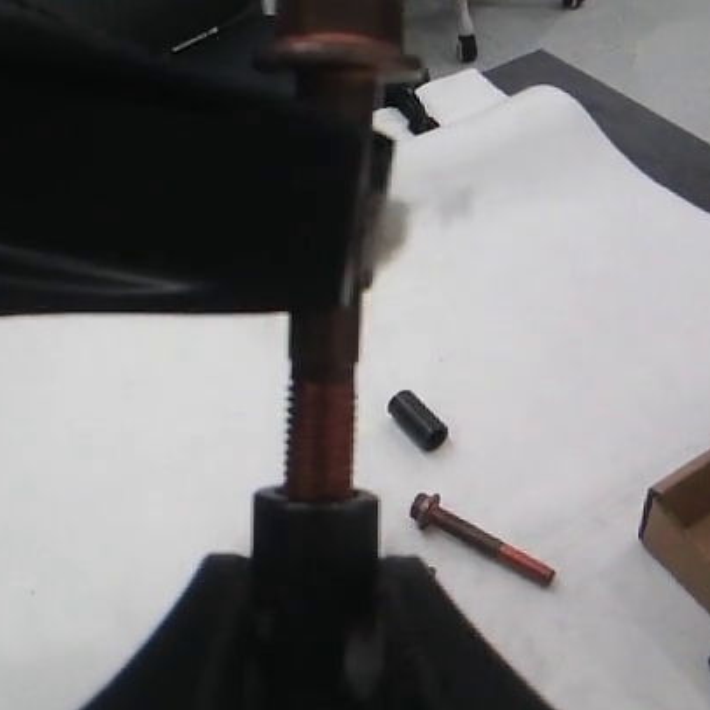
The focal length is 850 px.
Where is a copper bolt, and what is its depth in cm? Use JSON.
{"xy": [427, 513], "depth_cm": 42.3}
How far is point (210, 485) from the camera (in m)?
0.469
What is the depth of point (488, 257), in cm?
57.0
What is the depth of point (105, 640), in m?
0.413
